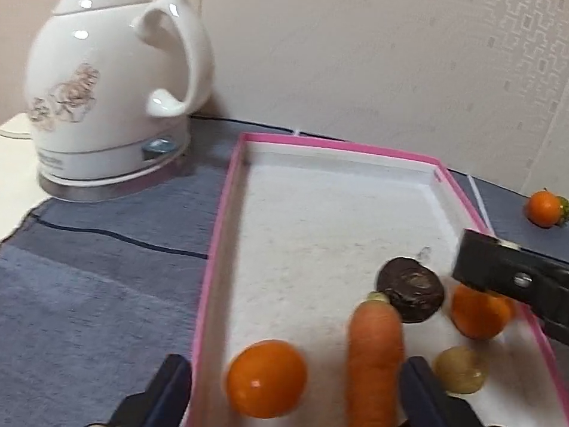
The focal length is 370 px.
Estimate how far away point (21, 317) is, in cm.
17.0
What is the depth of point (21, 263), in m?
0.19
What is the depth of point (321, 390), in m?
0.17
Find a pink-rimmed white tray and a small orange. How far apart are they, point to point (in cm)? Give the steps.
Pink-rimmed white tray: at (312, 213), depth ≈ 27.6 cm
Small orange: at (266, 378), depth ≈ 14.3 cm
Gap across the image ≈ 8.7 cm
Depth gap = 27.6 - 14.3 = 13.3 cm
Straight-line distance = √(gap across the image² + depth gap²) = √(8.7² + 13.3²) = 15.9 cm
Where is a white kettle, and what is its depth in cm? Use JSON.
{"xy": [116, 78], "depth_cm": 20.8}
